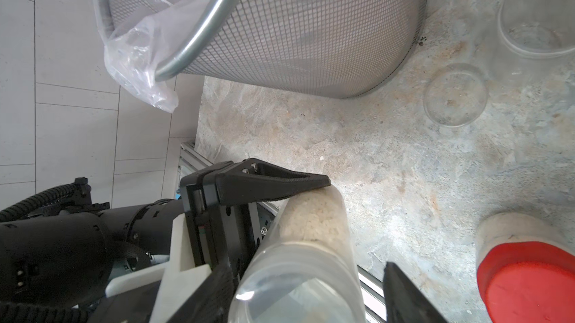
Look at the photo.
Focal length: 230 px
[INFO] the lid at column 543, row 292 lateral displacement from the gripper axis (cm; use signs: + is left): -16.0
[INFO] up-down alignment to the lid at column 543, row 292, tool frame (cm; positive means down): 6.2
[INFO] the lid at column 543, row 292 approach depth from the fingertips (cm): 3.3
